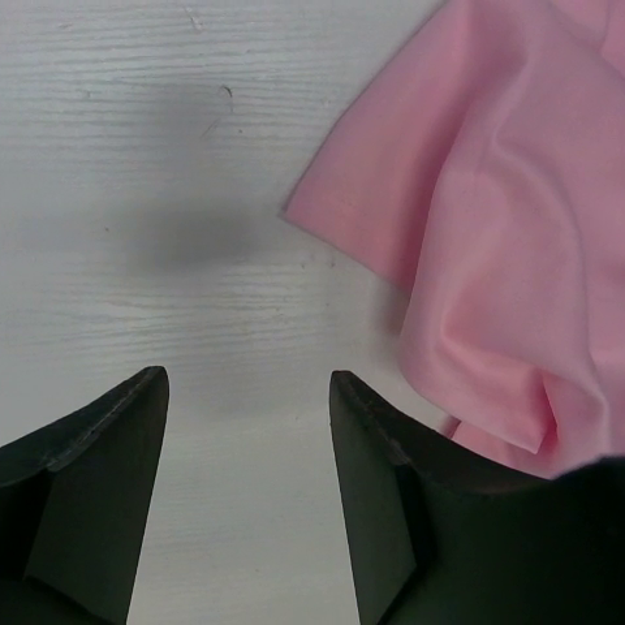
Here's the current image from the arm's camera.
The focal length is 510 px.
* **forward reach from the gripper tips to the pink cloth at (x=504, y=175):** 0.08 metres.
* **fingertip-to-pink cloth at (x=504, y=175) lateral offset:** Right by 0.09 metres.
